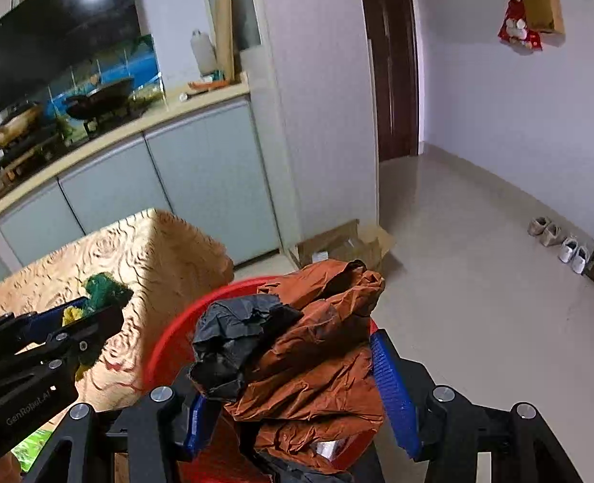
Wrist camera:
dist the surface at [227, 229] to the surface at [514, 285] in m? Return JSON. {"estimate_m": 1.251}
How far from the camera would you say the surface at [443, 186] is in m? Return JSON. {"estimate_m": 1.689}
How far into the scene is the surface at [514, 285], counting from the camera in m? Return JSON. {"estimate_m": 1.004}
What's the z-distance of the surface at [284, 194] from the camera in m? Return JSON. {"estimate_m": 1.024}
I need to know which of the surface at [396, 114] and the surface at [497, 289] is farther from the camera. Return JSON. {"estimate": "surface at [396, 114]"}
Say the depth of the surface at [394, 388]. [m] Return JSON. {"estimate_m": 0.077}
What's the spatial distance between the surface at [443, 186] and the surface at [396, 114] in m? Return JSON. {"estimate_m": 0.641}
